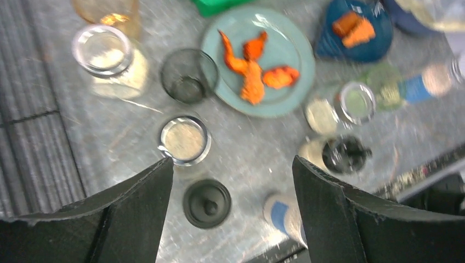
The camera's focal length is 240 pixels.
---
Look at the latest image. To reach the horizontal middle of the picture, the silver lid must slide right.
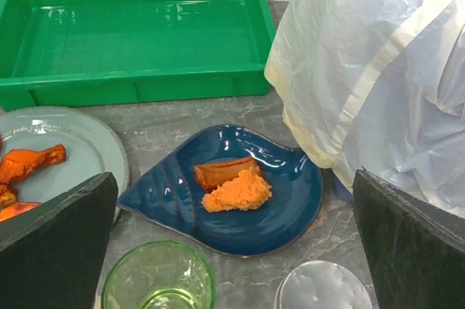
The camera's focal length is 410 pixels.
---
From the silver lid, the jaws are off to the left as seen in the photo.
